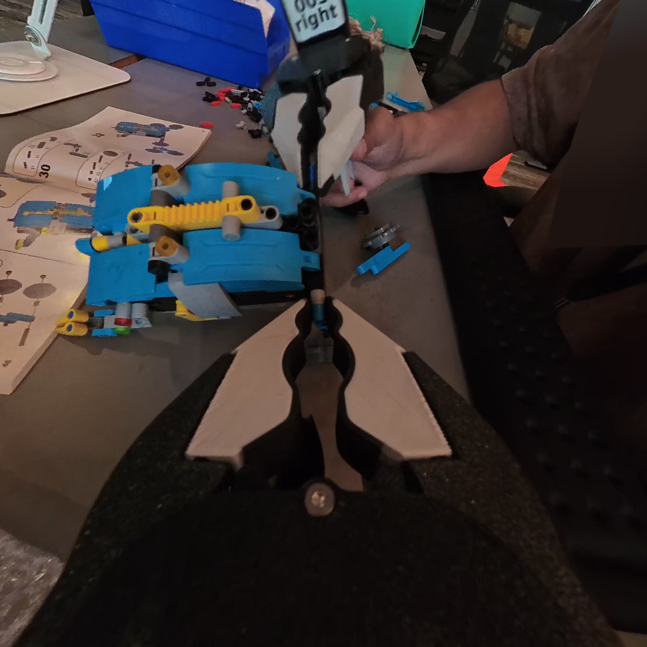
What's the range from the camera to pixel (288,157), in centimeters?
The camera is 16.8 cm from pixel (288,157).
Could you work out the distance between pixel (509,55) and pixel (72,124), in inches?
Just about 61.8 in.
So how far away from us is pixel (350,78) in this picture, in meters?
Looks like 0.186 m.
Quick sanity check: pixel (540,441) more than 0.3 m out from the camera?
no
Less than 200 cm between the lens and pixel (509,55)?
yes
